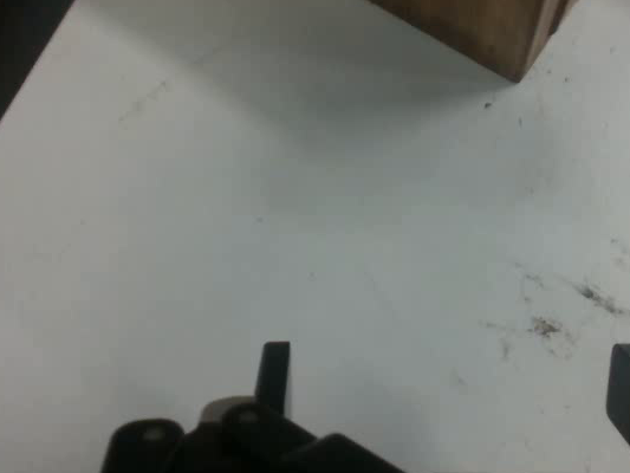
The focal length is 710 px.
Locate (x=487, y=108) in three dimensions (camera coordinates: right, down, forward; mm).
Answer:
(75, -56, 310)

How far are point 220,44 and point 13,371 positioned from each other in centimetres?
18.1

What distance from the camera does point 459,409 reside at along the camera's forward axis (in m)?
0.301

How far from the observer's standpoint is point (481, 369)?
0.988 feet

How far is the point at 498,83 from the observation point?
12.22 inches

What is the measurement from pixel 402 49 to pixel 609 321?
146 mm

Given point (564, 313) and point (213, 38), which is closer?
point (564, 313)

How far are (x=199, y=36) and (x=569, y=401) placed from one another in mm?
231

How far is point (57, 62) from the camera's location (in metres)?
0.350

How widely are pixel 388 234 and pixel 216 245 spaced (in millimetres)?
78

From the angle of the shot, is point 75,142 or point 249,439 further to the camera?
point 75,142

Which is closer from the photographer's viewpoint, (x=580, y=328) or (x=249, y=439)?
(x=249, y=439)

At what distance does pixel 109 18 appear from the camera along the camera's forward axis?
347 mm

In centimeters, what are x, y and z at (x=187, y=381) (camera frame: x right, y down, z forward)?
(-5.7, 6.5, 32.4)

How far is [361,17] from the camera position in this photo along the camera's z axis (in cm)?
32.4

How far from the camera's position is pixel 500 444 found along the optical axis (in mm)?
297

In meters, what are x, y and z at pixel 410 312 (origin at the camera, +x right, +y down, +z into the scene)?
(0.041, 0.033, 0.309)

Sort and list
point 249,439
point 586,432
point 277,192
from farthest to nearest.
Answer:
point 277,192
point 586,432
point 249,439

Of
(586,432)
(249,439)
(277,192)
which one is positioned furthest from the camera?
(277,192)

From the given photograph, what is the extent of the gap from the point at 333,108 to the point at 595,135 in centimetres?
11.3

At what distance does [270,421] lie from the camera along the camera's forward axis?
0.125 m

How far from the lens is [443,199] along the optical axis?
31.0cm

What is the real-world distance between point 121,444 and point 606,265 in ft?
0.773
